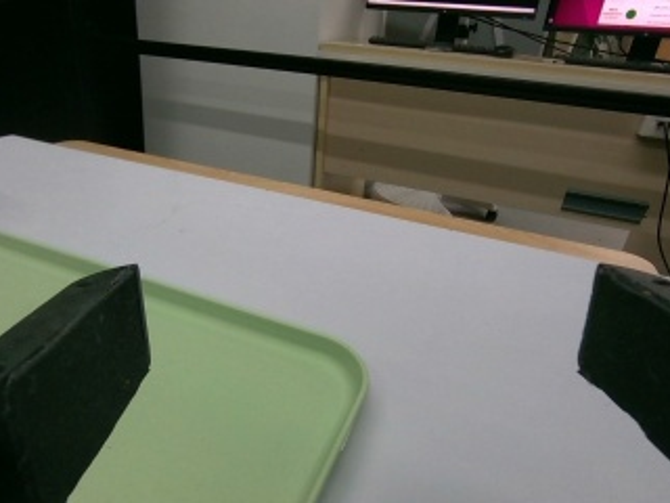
Could you estimate how far pixel (206, 145) is from the camera? [centimeters] Answer in a sentence. Answer: The camera is 161.9cm from pixel (206, 145).
Compute the depth difference, pixel (21, 40) minus pixel (557, 434). [centimeters] Tell me briefly. Answer: 79.8cm.
Compare pixel (68, 464) with pixel (499, 170): which one is closer to the camera? Tell me briefly. Answer: Pixel (68, 464).
What depth does the camera see pixel (599, 466) at? [centimeters] Answer in a sentence. Answer: It's roughly 20.2cm from the lens.
